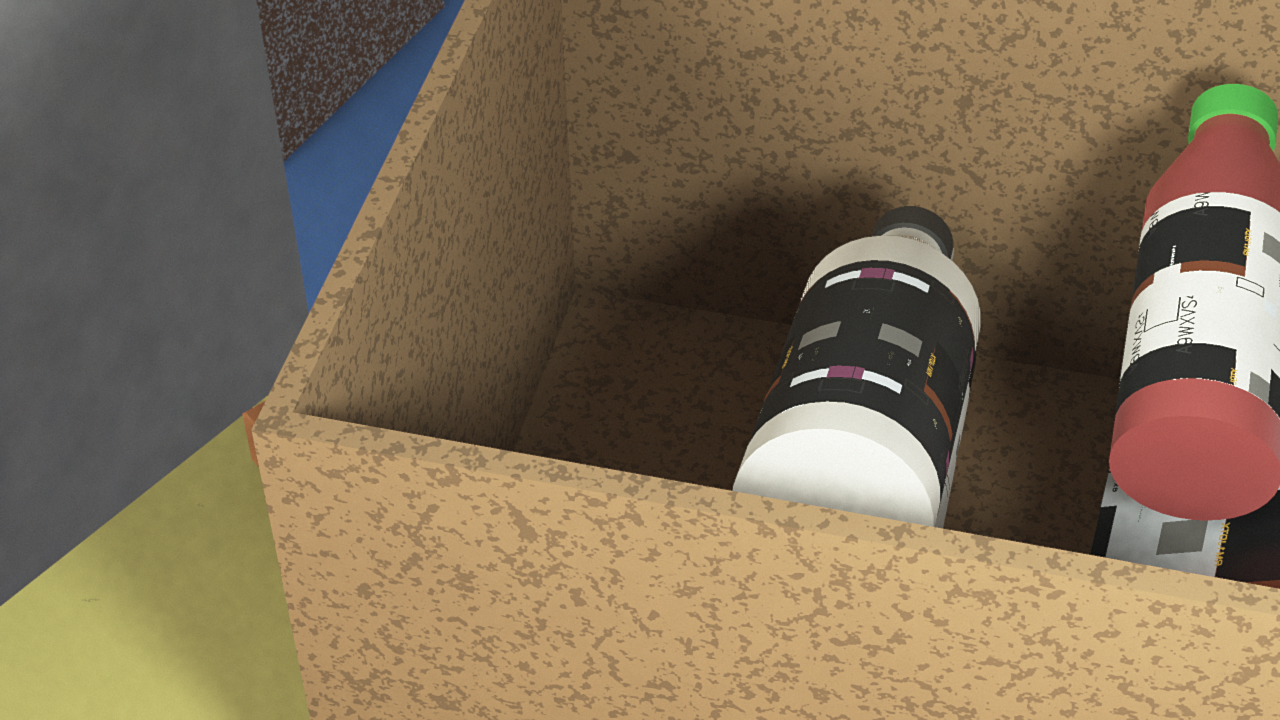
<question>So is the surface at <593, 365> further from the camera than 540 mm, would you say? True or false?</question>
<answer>true</answer>
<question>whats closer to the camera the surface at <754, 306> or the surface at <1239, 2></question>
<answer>the surface at <1239, 2></answer>
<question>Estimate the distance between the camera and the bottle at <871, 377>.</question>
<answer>about 697 mm</answer>
